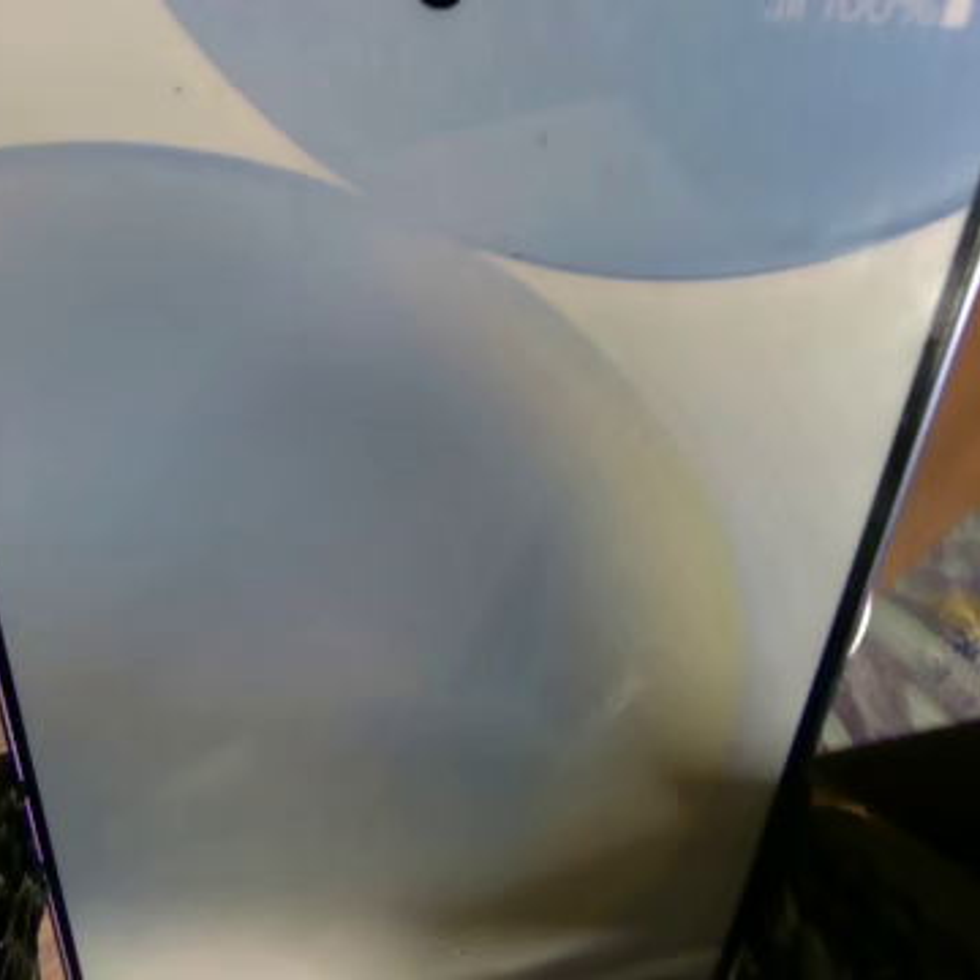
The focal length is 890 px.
Question: lateral delta fingertips to the phone seen at 436,300
Answer: 0.2 centimeters to the right.

Question: What depth would a depth sensor at the camera report for the phone seen at 436,300?
Answer: ~6.1 centimeters.

